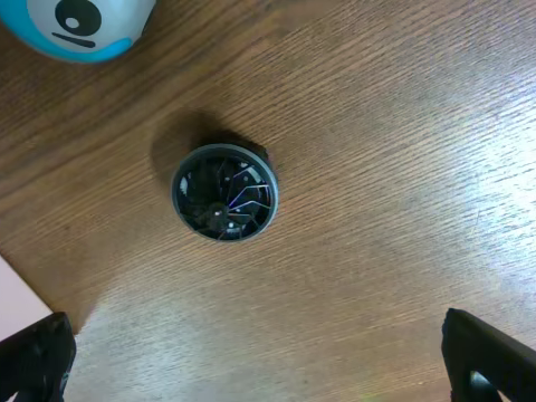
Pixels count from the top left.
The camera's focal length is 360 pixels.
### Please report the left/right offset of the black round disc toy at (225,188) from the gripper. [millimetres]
11 mm left.

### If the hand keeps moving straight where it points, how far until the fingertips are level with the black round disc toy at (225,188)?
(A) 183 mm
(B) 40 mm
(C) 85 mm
C

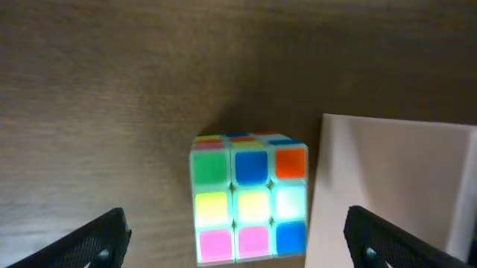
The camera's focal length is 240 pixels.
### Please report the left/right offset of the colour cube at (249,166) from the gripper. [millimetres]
5 mm right.

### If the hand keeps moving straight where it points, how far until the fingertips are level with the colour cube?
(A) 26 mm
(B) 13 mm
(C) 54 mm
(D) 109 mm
A

